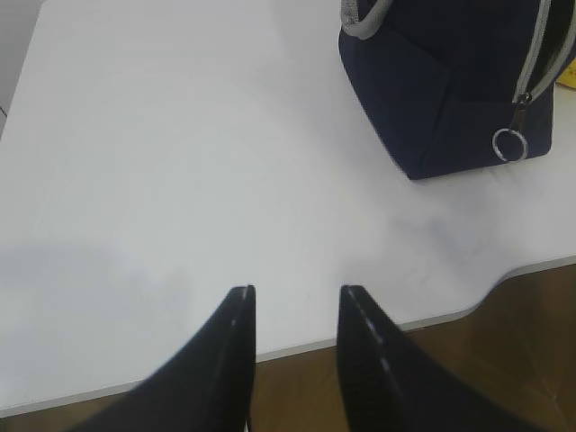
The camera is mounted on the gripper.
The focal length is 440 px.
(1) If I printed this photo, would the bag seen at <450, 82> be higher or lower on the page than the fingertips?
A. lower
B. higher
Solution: B. higher
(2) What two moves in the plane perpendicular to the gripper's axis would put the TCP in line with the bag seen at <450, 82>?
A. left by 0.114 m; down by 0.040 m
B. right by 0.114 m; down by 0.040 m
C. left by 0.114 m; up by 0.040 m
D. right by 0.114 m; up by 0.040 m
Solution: D. right by 0.114 m; up by 0.040 m
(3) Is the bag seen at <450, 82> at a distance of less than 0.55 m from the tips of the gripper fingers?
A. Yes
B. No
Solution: A. Yes
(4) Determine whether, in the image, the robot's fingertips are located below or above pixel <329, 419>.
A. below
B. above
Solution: B. above
